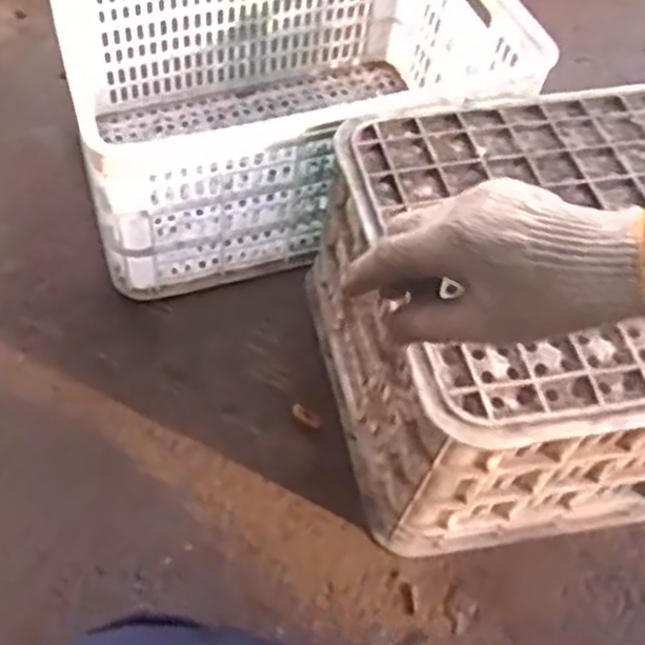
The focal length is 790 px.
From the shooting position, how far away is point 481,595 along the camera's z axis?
2.737ft

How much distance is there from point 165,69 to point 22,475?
56.8cm

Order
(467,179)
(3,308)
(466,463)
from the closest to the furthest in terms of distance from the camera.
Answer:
(466,463) < (467,179) < (3,308)

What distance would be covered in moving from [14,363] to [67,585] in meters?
0.25

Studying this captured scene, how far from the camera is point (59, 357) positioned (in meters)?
0.89

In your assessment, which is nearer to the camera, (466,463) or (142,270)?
(466,463)

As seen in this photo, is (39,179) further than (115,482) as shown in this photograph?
Yes

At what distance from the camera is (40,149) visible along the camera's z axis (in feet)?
3.32

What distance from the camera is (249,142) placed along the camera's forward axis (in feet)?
2.56

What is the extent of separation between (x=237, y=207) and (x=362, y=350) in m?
0.21

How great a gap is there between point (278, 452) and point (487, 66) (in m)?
0.51

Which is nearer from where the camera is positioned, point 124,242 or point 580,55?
point 124,242

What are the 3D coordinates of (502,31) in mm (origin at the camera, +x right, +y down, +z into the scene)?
(204, -337, 903)

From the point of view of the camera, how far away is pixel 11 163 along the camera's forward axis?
0.99 m

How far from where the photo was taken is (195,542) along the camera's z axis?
0.82 metres

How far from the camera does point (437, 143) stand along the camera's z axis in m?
0.77

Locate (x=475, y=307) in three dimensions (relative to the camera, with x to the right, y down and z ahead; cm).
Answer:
(7.9, -1.1, 44.6)

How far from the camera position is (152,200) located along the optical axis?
0.81 metres

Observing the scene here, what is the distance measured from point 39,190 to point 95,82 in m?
0.17

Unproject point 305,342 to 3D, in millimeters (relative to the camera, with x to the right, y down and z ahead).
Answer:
(-24, 19, 940)

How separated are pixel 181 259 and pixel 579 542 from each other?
509mm

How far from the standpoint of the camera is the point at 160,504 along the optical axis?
83.1 cm

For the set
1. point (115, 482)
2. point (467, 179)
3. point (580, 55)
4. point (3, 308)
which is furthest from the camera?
point (580, 55)
